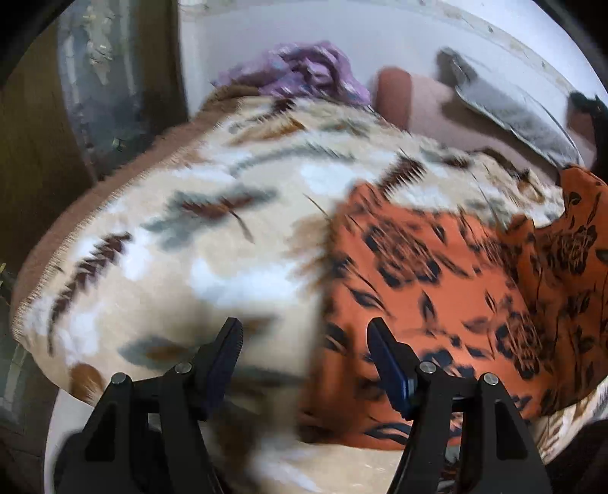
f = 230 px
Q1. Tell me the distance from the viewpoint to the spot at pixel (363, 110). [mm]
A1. Approximately 530mm.

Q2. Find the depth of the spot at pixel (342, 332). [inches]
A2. Close to 5.6in.

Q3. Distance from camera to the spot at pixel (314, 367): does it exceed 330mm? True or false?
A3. false

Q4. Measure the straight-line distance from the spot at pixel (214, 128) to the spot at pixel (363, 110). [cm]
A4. About 39.4cm, straight-line.

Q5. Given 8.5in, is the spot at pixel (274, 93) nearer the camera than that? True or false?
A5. false

